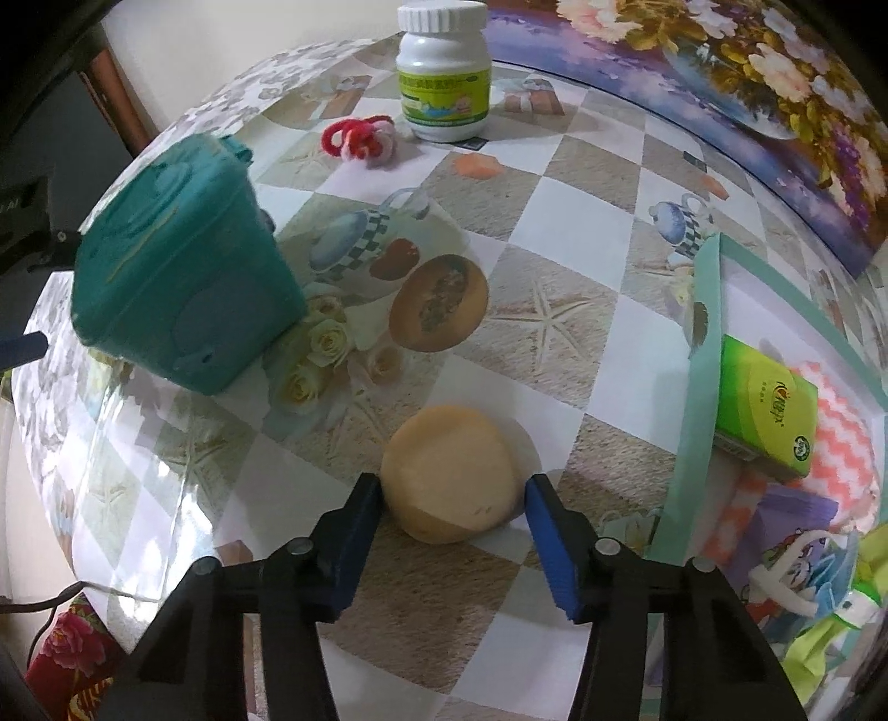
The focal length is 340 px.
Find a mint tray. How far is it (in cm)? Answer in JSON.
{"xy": [697, 355], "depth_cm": 12.9}
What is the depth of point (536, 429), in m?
0.133
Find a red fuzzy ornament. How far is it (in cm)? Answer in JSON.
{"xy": [359, 139], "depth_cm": 15.8}
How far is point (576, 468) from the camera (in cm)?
12.9
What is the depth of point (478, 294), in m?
0.151
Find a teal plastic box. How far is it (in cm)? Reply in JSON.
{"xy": [178, 278], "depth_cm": 7.6}
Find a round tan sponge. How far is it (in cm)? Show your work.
Position in the image: (451, 471)
Edge pixels: (390, 511), (507, 439)
Apparent size = √((507 − 390)² + (511 − 439)²) = 137 px
Actual size ≈ 4.8 cm
Depth = focal length × actual size ÷ apparent size = 340 × 4.8 ÷ 137 = 11.9 cm
